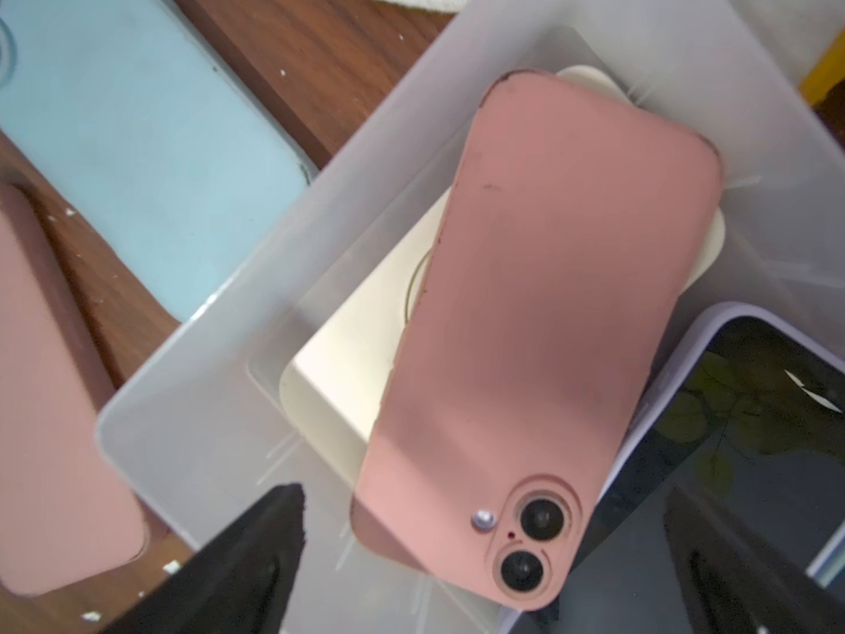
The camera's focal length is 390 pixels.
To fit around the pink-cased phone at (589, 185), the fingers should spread 7.4 centimetres.
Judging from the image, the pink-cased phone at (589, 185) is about 15.0 centimetres long.
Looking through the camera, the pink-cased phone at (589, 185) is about 11.9 centimetres away.
